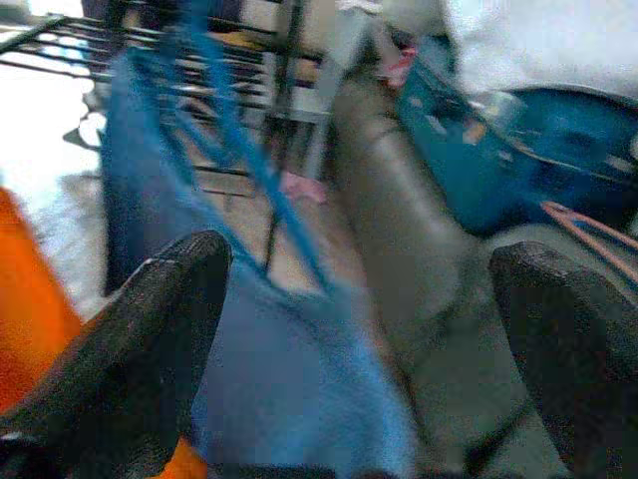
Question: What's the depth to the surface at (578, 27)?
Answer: about 57.2 cm

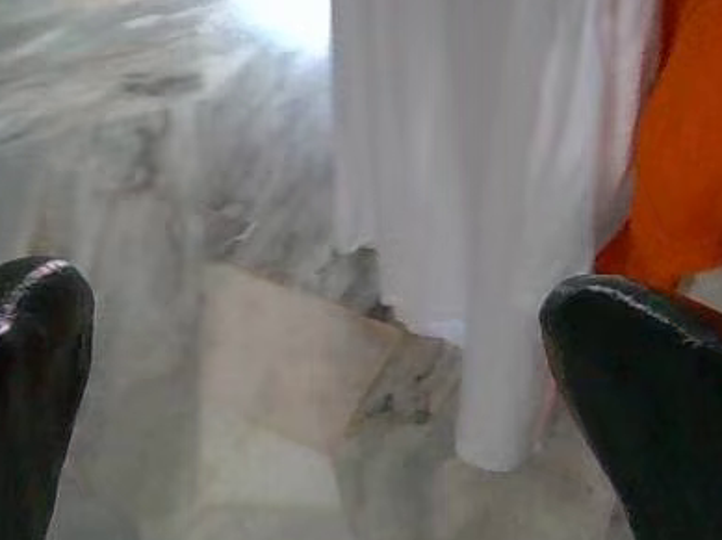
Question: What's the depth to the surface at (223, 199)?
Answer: about 129.0 cm

